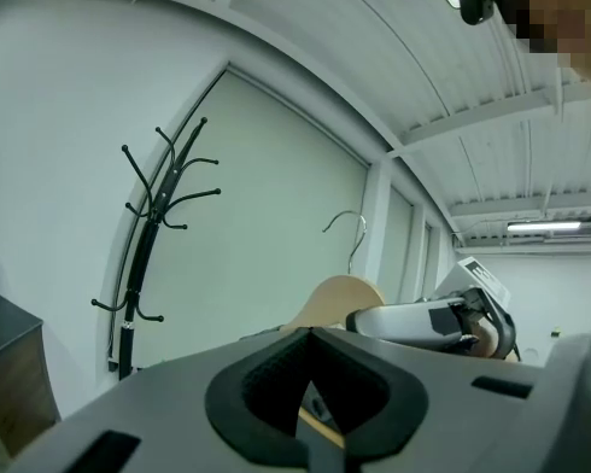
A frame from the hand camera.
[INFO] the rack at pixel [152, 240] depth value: 1.7 feet.
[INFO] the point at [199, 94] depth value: 2.9 feet.
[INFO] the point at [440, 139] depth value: 4.0 feet.
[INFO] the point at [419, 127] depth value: 4.4 feet.
